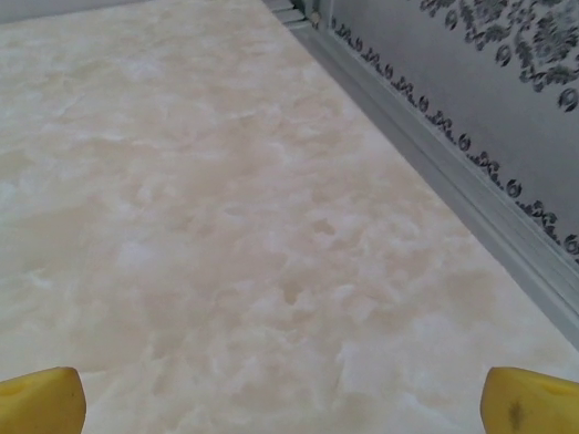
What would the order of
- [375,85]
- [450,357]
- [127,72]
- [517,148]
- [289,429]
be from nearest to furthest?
[289,429] → [450,357] → [517,148] → [127,72] → [375,85]

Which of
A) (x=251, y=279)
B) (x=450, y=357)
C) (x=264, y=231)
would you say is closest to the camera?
(x=450, y=357)

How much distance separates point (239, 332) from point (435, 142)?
22.8 centimetres

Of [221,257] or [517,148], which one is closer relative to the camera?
[221,257]

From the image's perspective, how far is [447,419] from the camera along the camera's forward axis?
0.19 m

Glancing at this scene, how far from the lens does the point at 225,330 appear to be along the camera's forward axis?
212 millimetres

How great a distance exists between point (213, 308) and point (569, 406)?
0.17 metres

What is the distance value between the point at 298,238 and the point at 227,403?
0.10m

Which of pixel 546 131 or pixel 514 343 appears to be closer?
pixel 514 343

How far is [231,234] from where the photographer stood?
9.93 inches

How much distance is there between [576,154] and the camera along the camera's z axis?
0.28 meters

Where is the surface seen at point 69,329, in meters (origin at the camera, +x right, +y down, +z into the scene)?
(-0.108, 0.055, 0.209)

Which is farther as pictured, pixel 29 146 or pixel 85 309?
pixel 29 146

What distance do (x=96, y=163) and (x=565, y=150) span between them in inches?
12.05

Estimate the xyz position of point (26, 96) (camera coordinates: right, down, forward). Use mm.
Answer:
(-207, -94, 337)

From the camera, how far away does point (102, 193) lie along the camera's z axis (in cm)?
27.1

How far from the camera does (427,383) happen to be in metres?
0.20

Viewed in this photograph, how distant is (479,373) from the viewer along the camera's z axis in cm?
20.1

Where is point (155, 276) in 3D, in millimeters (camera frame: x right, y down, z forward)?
(-72, 32, 231)

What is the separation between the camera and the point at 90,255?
23.9 centimetres

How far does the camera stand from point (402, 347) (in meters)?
0.21

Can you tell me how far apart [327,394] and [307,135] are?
18.4cm

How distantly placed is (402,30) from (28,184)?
333mm
